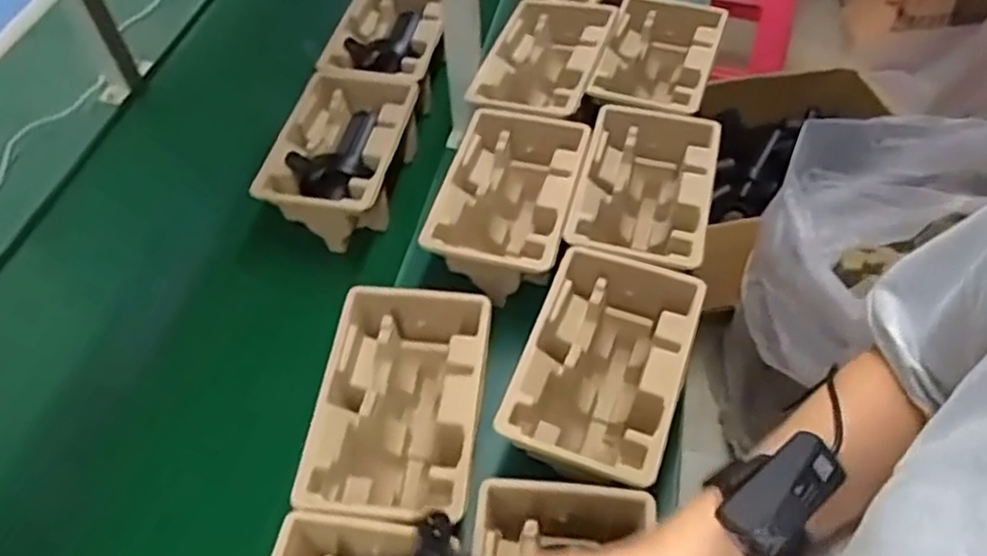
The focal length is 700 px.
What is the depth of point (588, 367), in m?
0.648
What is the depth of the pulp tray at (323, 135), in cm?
89.9
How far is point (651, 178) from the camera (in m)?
0.780
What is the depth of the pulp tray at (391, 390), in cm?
69.1
